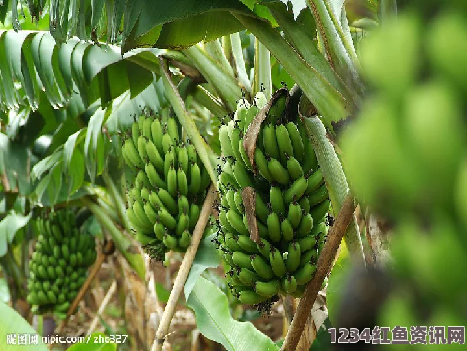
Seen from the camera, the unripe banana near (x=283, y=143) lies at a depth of 2.53 metres.
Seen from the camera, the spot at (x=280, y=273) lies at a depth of 2.56 metres.
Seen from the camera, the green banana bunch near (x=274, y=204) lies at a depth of 2.55 metres.
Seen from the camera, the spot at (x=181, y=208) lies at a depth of 3.25 metres.
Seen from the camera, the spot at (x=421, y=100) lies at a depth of 1.32 metres.
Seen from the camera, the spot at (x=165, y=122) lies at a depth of 3.46 metres.
